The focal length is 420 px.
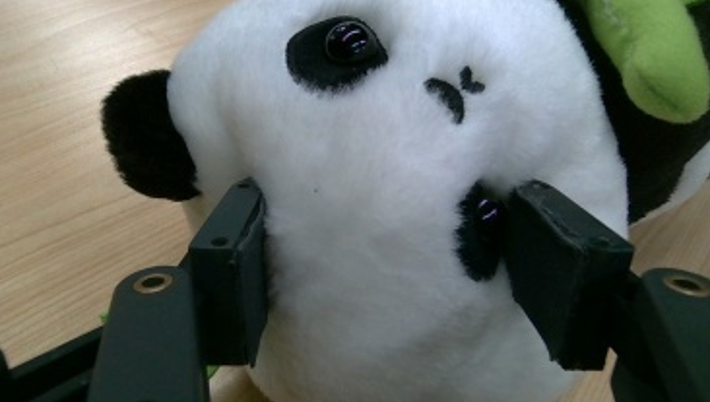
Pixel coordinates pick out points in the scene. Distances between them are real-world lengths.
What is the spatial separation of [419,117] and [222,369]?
0.347ft

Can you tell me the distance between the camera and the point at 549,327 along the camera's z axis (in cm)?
7.7

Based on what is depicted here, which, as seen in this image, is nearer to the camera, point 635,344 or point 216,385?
point 635,344

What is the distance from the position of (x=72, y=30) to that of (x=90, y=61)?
3.4 centimetres

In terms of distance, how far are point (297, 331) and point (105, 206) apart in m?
0.12

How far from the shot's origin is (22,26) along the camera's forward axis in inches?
9.26

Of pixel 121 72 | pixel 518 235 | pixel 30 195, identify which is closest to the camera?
pixel 518 235

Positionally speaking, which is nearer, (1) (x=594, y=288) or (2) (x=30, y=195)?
(1) (x=594, y=288)

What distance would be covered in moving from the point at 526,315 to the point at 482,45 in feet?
0.20

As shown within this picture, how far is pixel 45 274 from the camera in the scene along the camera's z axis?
0.15 metres

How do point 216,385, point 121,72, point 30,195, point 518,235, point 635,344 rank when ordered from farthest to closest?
point 121,72, point 30,195, point 216,385, point 518,235, point 635,344

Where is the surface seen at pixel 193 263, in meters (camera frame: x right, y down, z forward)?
(-0.027, 0.010, 0.070)

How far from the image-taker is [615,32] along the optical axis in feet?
0.33

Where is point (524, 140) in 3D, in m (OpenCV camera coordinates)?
(0.035, -0.013, 0.089)

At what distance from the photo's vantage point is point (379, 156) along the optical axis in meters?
0.09

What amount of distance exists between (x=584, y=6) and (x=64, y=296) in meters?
0.19

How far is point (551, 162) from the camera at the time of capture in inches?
3.62

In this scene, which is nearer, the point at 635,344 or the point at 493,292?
the point at 635,344

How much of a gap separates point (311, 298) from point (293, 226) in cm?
1.6

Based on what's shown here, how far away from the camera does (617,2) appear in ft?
0.33

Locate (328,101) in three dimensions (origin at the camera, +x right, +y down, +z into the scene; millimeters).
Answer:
(-6, -23, 98)

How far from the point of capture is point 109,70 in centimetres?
22.3

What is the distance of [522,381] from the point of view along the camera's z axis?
9.8 cm
